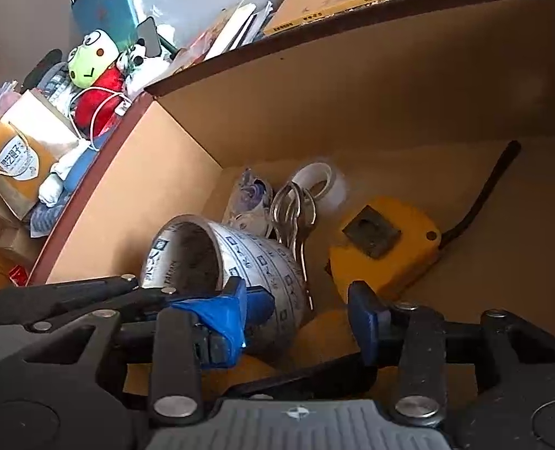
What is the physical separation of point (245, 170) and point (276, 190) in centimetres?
3.9

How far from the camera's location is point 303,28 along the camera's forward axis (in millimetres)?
223

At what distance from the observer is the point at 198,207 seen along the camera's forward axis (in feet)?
1.173

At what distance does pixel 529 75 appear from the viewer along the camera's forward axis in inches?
7.22

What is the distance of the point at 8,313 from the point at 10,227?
1063 millimetres

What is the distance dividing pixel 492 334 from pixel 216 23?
27.97 inches

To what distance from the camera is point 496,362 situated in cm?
6.6

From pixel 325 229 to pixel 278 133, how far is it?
89 mm

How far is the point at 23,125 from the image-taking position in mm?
712

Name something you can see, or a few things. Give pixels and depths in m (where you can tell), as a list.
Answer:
- large printed tape roll (238,258)
- orange-brown gourd (327,332)
- small clear tape roll (321,181)
- yellow tape measure (387,247): 0.211 m

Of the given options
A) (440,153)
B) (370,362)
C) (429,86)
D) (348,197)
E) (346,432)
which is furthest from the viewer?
(348,197)

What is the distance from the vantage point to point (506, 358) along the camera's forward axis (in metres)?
0.066

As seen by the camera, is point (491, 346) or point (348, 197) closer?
point (491, 346)

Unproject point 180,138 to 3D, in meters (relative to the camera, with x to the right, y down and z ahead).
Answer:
(-0.083, -0.073, 0.340)

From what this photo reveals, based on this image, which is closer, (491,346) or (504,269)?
(491,346)

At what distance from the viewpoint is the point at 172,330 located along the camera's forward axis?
8.6 centimetres

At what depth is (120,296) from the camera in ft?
0.542

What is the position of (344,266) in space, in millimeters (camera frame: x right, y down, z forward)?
(36, 23, 220)
